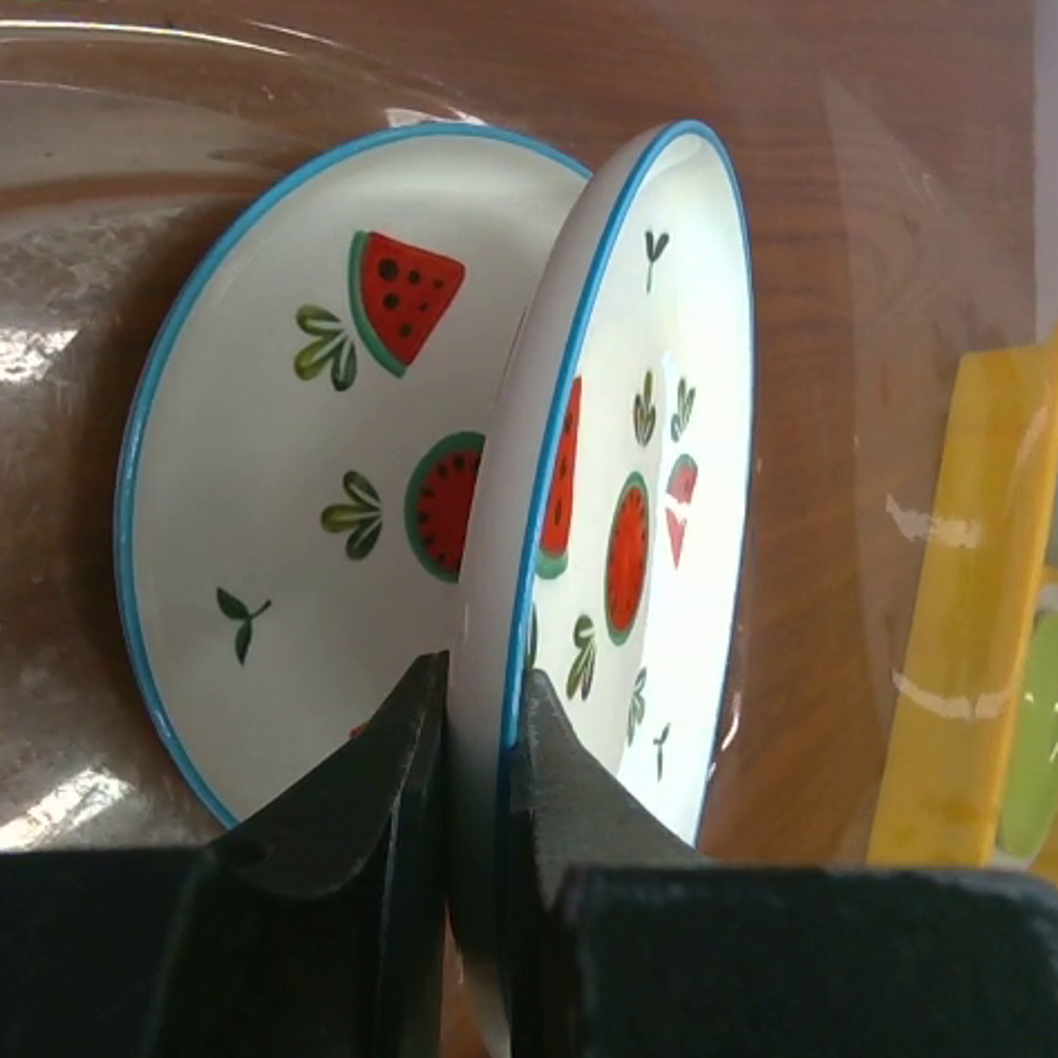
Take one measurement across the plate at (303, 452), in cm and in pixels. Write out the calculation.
Real size ≈ 16.2 cm
Opposite edges: (210, 806), (407, 129)
Size in the image = √((407 - 210)² + (806 - 129)²) = 705 px
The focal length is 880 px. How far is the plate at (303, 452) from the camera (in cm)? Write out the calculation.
Distance from the camera = focal length · real size / size in the image = 880 · 16.2 / 705 = 20.2 cm
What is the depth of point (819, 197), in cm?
37.9
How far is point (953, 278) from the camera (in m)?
0.486
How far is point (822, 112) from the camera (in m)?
0.374
